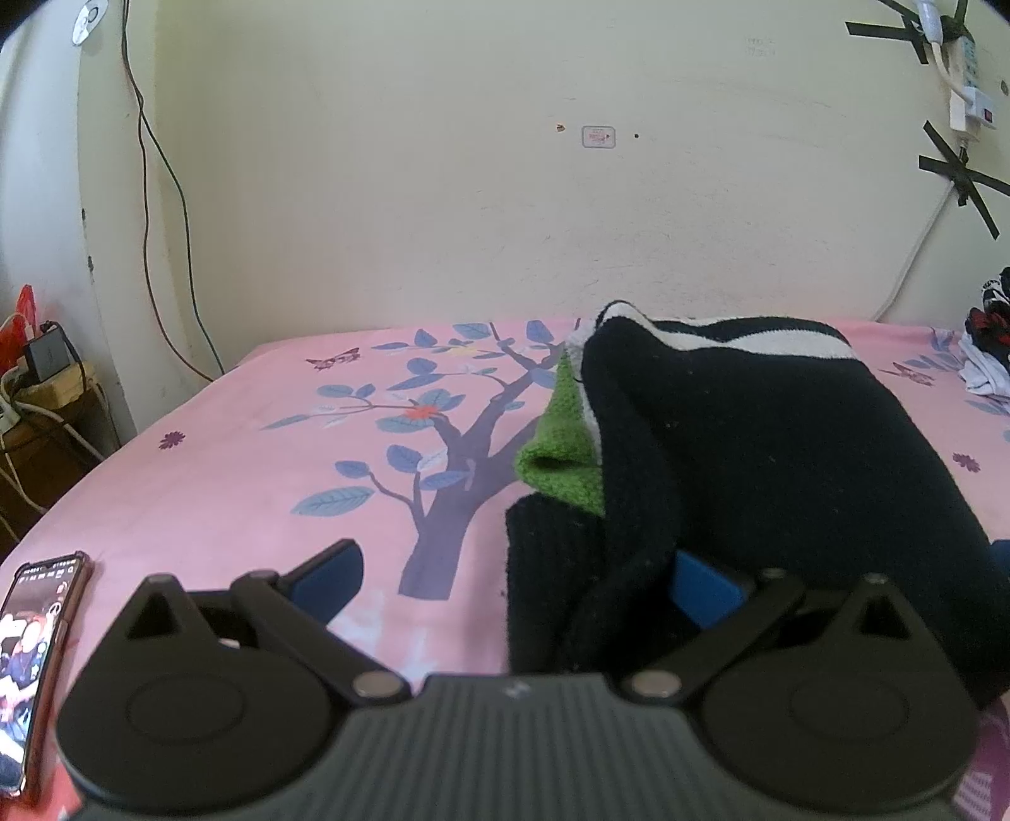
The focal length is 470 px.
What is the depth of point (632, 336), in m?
0.163
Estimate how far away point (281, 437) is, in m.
0.300
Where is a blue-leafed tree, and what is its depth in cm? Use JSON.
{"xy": [443, 500], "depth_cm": 22.8}
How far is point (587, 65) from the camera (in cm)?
35.7
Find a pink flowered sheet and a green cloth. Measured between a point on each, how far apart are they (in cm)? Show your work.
Pink flowered sheet: pixel (387, 440), depth ≈ 28.8 cm
Green cloth: pixel (555, 463), depth ≈ 17.8 cm
Difference across the image ≈ 9.7 cm
Depth difference = 28.8 - 17.8 = 11.0 cm
Straight-line distance = sqrt(difference across the image^2 + depth difference^2) = sqrt(9.7^2 + 11.0^2) = 14.7 cm
